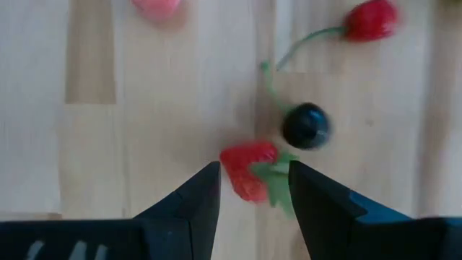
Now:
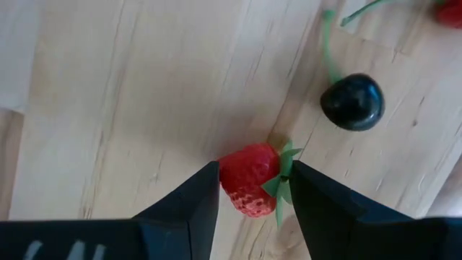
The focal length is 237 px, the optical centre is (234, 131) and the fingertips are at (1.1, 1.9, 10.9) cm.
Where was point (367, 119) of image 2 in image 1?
[320, 136]
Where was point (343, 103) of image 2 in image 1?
[297, 130]
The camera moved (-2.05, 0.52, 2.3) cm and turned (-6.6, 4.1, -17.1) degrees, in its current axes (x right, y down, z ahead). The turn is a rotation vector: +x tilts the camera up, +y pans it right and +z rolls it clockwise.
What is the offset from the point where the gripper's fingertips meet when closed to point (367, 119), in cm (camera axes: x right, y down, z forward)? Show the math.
Same point in image 1: (320, 136)
Lens distortion: small
Corrected for the turn = (320, 136) rotated by (6.6, -4.1, 17.1) degrees = (300, 131)
Disparity in x = 300 - 367 = -67 px
Pixels from centre = 300 - 234 = 66 px
Depth = (focal length * move right - pixels from centre * move ahead) / disparity = (237 * (-2.05) - 66 * 2.3) / (-67) = (-485.85 - 151.8) / (-67) = -637.65 / (-67) = 9.5 cm
Right of the camera = (x - centre x) * depth / focal length = (367 - 234) * 9.5 / 237 = 5.3 cm
Down from the camera = (y - centre y) * depth / focal length = (119 - 131) * 9.5 / 237 = -0.5 cm
Offset = (right, down, depth) - fingertips = (5.3, -0.5, 9.5) - (1.1, 1.9, 10.9) = (4.2, -2.4, -1.4) cm
Would closing now pinch that exact spot? no
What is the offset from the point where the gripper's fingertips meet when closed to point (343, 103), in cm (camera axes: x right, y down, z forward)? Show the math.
Same point in image 1: (297, 130)
Lens distortion: small
Corrected for the turn = (297, 130) rotated by (6.6, -4.1, 17.1) degrees = (281, 119)
Disparity in x = 281 - 343 = -62 px
Pixels from centre = 281 - 234 = 47 px
Depth = (focal length * move right - pixels from centre * move ahead) / disparity = (237 * (-2.05) - 47 * 2.3) / (-62) = (-485.85 - 108.1) / (-62) = -593.95 / (-62) = 9.6 cm
Right of the camera = (x - centre x) * depth / focal length = (343 - 234) * 9.6 / 237 = 4.4 cm
Down from the camera = (y - centre y) * depth / focal length = (103 - 131) * 9.6 / 237 = -1.1 cm
Offset = (right, down, depth) - fingertips = (4.4, -1.1, 9.6) - (1.1, 1.9, 10.9) = (3.3, -3.0, -1.3) cm
Would closing now pinch that exact spot? no
